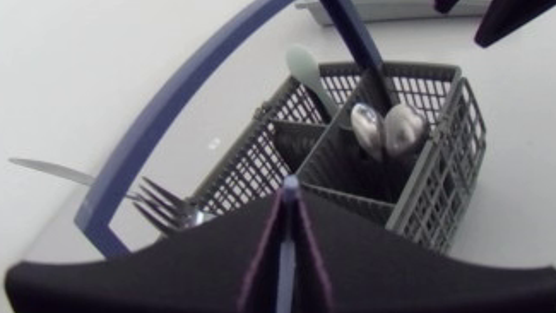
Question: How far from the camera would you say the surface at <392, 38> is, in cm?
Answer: Looks like 50.7 cm.

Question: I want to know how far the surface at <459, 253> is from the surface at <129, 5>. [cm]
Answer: 69.8 cm or so.

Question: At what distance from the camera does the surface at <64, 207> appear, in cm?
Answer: 63.6 cm.

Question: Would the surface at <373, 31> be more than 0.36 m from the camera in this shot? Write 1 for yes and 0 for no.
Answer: 1

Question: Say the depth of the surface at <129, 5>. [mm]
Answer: The surface at <129, 5> sits about 678 mm away.

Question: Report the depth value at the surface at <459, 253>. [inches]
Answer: That's 10.6 in.

